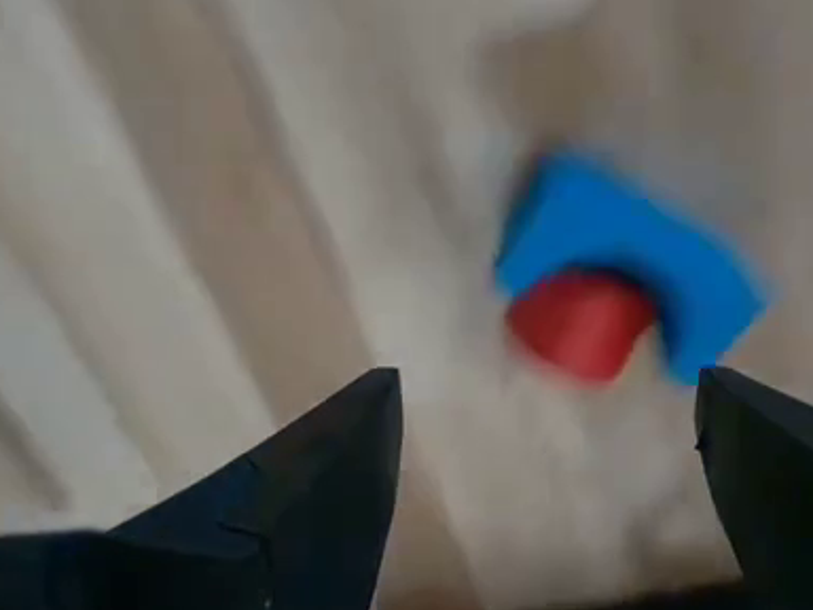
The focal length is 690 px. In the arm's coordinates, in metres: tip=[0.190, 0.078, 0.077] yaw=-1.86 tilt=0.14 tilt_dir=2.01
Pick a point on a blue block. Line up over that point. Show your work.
Blue block: pixel (651, 257)
Spot straight below the gripper: (563, 247)
Offset right in the image ~ 0.020 m
Offset up in the image ~ -0.002 m
Image right, in the arm's axes = (cos(yaw), sin(yaw)) = (cos(-1.86), sin(-1.86)) = (-0.285, -0.958)
Image up, in the arm's axes = (-sin(yaw), cos(yaw)) = (0.958, -0.285)
Move = offset right * image right + offset up * image up = 0.020 * (-0.285, -0.958) + (-0.002) * (0.958, -0.285) = (-0.008, -0.019) m
Goal = tip + move = (0.190, 0.078) + (-0.008, -0.019) = (0.182, 0.059) m
Distance to move = sqrt((-0.008)**2 + (-0.019)**2) = 0.021 m
Lined up before moving (within 0.02 m)? 0.021 >= 0.02, so no
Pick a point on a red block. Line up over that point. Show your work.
Red block: pixel (583, 325)
Spot straight below the gripper: (563, 247)
Offset right in the image ~ 0.006 m
Offset up in the image ~ -0.023 m
Image right, in the arm's axes = (cos(yaw), sin(yaw)) = (cos(-1.86), sin(-1.86)) = (-0.285, -0.958)
Image up, in the arm's axes = (-sin(yaw), cos(yaw)) = (0.958, -0.285)
Move = offset right * image right + offset up * image up = 0.006 * (-0.285, -0.958) + (-0.023) * (0.958, -0.285) = (-0.024, 0.001) m
Goal = tip + move = (0.190, 0.078) + (-0.024, 0.001) = (0.166, 0.079) m
Distance to move = sqrt((-0.024)**2 + 0.001**2) = 0.024 m
Lined up before moving (within 0.02 m)? 0.024 >= 0.02, so no
